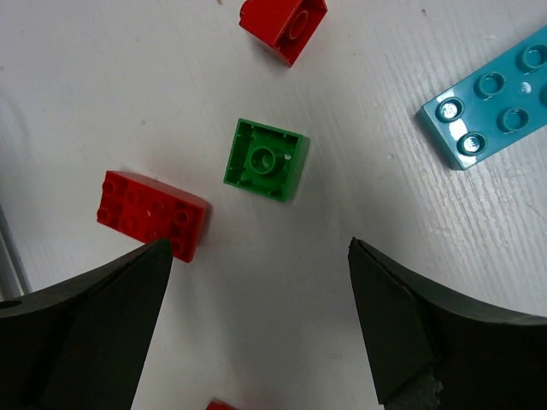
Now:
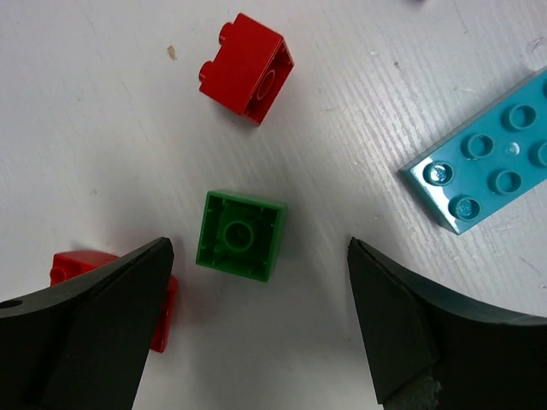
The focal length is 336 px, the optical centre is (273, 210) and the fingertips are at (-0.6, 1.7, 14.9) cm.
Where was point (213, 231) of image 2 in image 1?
[241, 156]
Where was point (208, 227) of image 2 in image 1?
[236, 150]
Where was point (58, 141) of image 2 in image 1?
[117, 76]
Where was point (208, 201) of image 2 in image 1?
[238, 126]
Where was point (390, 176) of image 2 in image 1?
[407, 118]
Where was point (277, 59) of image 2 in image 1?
[310, 1]
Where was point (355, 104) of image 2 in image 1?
[380, 49]
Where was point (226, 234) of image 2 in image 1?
[251, 158]
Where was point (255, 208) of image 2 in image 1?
[278, 135]
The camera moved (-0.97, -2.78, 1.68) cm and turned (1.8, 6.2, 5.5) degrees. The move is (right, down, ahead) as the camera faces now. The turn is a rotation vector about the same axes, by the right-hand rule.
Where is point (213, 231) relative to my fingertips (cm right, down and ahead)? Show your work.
Match in image 1: (241, 156)
Lens distortion: small
Corrected for the turn = (241, 156) rotated by (-1.8, -6.2, -5.5) degrees = (199, 171)
Parallax in y = 171 - 231 = -60 px
Pixels from centre = 171 - 210 = -39 px
Depth = (focal length · move down - pixels from centre · move ahead) / parallax = (336 · (-2.78) - (-39) · 1.68) / (-60) = (-934.08 - (-65.52)) / (-60) = -868.56 / (-60) = 14.5 cm
Right of the camera = (x - centre x) · depth / focal length = (213 - 273) · 14.5 / 336 = -2.6 cm
Down from the camera = (y - centre y) · depth / focal length = (231 - 210) · 14.5 / 336 = 0.9 cm
Offset = (right, down, depth) - fingertips = (-2.6, 0.9, 14.5) - (-0.6, 1.7, 14.9) = (-2.0, -0.8, -0.4) cm
Would closing now pinch that exact spot? yes
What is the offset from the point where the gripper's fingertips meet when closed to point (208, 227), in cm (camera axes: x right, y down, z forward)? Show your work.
Match in image 1: (236, 150)
Lens distortion: small
Corrected for the turn = (236, 150) rotated by (-1.8, -6.2, -5.5) degrees = (194, 165)
Parallax in y = 165 - 227 = -62 px
Pixels from centre = 165 - 210 = -45 px
Depth = (focal length · move down - pixels from centre · move ahead) / parallax = (336 · (-2.78) - (-45) · 1.68) / (-62) = (-934.08 - (-75.6)) / (-62) = -858.48 / (-62) = 13.8 cm
Right of the camera = (x - centre x) · depth / focal length = (208 - 273) · 13.8 / 336 = -2.7 cm
Down from the camera = (y - centre y) · depth / focal length = (227 - 210) · 13.8 / 336 = 0.7 cm
Offset = (right, down, depth) - fingertips = (-2.7, 0.7, 13.8) - (-0.6, 1.7, 14.9) = (-2.1, -1.0, -1.1) cm
Would closing now pinch that exact spot? maybe
